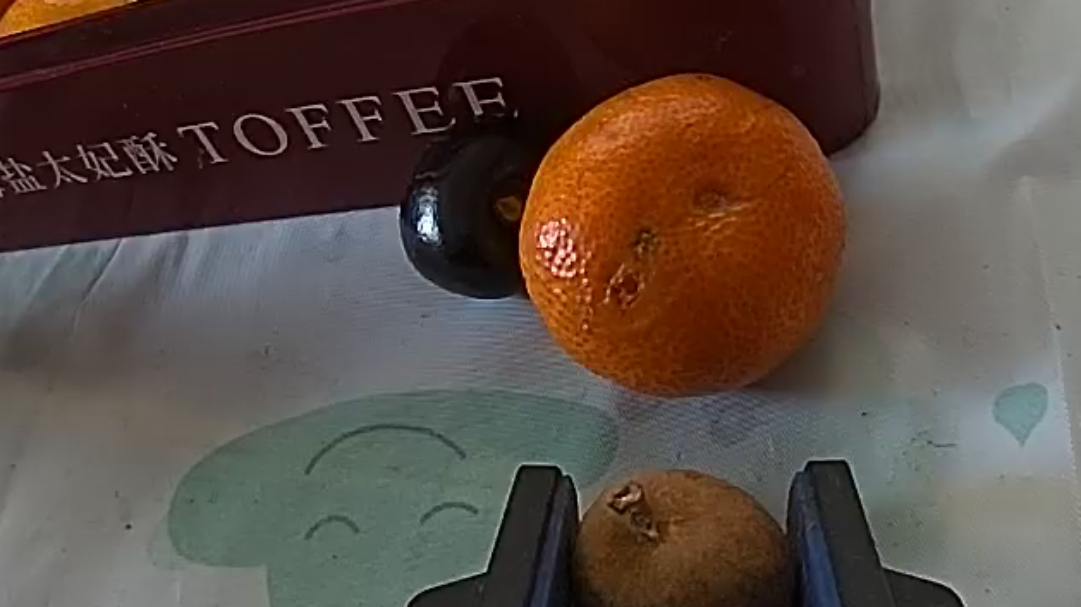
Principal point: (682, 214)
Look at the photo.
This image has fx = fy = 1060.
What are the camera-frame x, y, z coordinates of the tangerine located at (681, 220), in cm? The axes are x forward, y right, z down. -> (12.4, 0.0, -0.1)
